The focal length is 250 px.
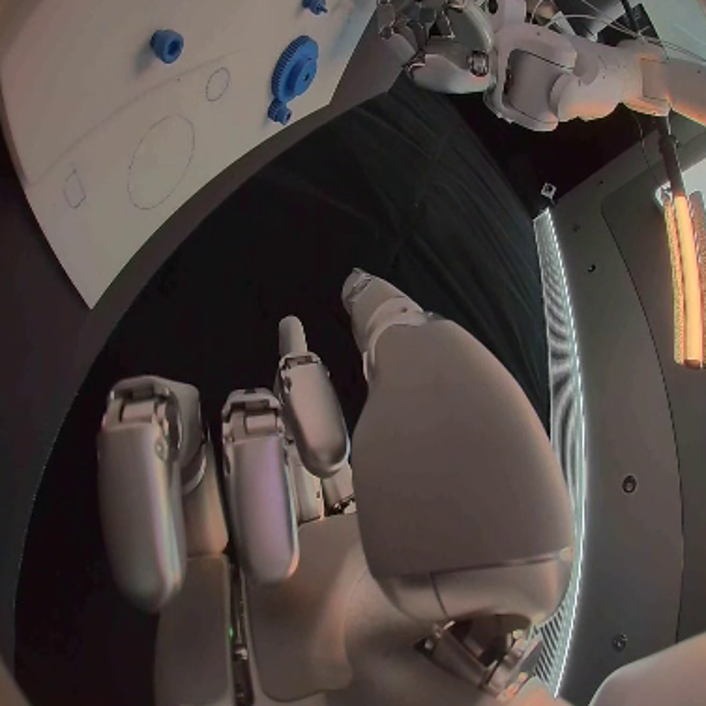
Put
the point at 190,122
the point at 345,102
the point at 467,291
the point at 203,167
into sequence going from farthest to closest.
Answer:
the point at 467,291 → the point at 345,102 → the point at 203,167 → the point at 190,122

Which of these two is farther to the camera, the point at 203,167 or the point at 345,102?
the point at 345,102

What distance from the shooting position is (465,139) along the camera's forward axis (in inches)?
77.67

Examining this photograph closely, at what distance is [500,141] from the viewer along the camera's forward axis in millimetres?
2271

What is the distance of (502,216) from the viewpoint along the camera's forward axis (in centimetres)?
183.5

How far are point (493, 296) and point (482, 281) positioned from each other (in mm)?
111

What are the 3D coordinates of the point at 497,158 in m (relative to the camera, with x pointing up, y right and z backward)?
(1.901, 1.699, -2.410)

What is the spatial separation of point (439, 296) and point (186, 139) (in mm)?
995

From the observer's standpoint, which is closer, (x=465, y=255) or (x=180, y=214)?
(x=180, y=214)

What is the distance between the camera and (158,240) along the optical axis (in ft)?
0.666

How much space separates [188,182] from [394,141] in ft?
4.321

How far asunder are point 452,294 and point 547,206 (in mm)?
2746

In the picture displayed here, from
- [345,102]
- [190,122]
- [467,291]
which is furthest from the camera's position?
[467,291]

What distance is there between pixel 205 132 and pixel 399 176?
3.670ft

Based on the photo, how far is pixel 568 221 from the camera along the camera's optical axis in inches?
77.22

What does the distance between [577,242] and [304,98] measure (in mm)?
2698

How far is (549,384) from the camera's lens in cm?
144.6

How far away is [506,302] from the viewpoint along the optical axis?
1.386 metres

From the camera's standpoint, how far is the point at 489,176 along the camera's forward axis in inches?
78.83

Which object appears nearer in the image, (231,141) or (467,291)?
(231,141)

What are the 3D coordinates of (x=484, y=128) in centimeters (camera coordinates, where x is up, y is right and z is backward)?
(211.8, 148.6, -227.3)

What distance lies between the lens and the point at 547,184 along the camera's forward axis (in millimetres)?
2271

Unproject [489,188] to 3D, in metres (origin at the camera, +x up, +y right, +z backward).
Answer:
(1.185, 1.192, -1.870)
